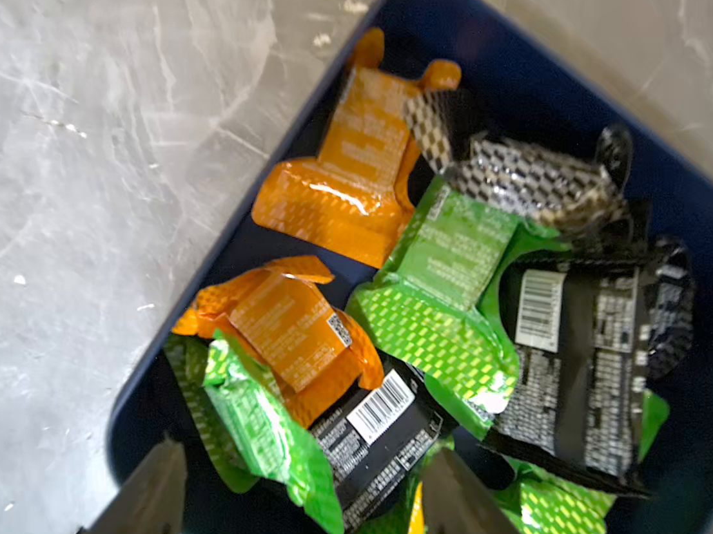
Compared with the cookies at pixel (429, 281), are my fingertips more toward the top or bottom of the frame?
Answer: Bottom
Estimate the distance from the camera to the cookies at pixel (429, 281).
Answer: About 6.7 inches
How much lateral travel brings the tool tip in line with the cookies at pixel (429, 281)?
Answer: Right by 2.1 inches
